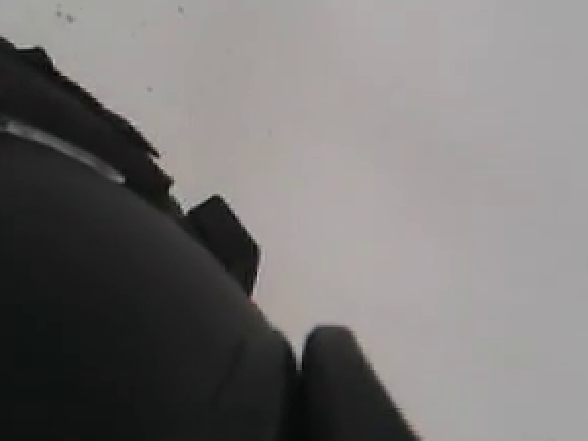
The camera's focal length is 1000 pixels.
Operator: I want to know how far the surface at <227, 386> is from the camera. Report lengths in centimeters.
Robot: 10cm.
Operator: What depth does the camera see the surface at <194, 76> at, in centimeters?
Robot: 65cm.
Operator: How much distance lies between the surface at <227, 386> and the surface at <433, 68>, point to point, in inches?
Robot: 19in.
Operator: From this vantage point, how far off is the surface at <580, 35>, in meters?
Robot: 0.51m.
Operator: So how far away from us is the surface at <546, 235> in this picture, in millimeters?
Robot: 591mm.
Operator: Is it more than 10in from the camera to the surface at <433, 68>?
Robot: Yes.
